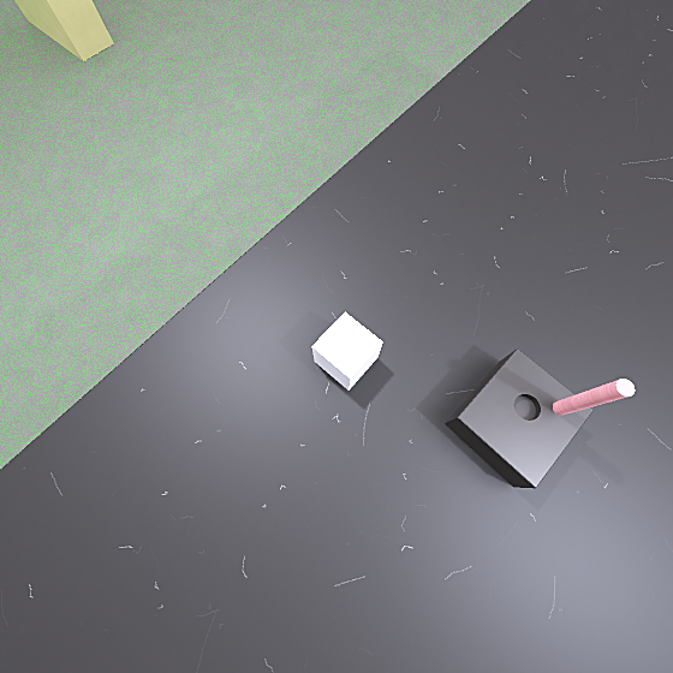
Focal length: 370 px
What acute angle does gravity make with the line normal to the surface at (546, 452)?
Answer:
About 0 deg
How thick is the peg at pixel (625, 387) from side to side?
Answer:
About 0.4 inches
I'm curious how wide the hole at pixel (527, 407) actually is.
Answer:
About 0.7 inches
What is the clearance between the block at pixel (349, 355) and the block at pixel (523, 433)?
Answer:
About 2.9 inches
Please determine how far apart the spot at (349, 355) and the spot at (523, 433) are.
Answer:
About 5.1 inches
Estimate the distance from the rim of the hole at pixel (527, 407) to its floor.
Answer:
About 0.3 inches
